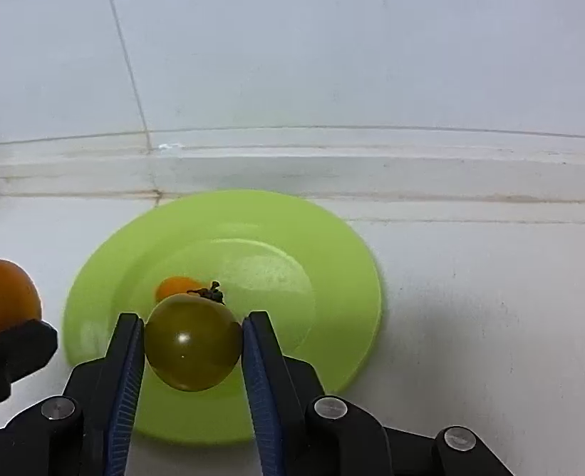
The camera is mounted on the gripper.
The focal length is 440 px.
(1) distance camera point <318, 337>
I need it in centimetres.
Solution: 27.2
(2) In this picture, how far from the camera is point <85, 267>? I need it in centimetres.
Solution: 30.6
(3) What depth does the camera see point <133, 250> at? I need it in centimetres.
Solution: 32.6
(4) depth from camera for point <520, 410>
I need it in centimetres.
Solution: 23.4
